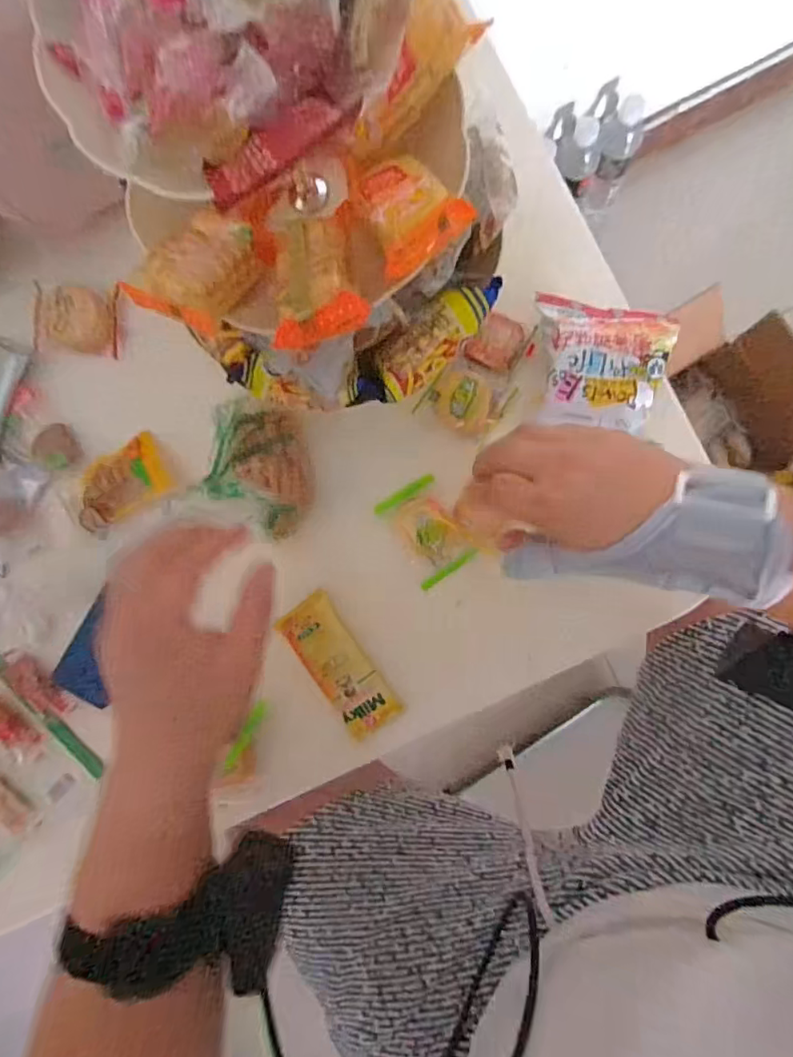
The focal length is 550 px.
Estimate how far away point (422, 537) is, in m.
0.41
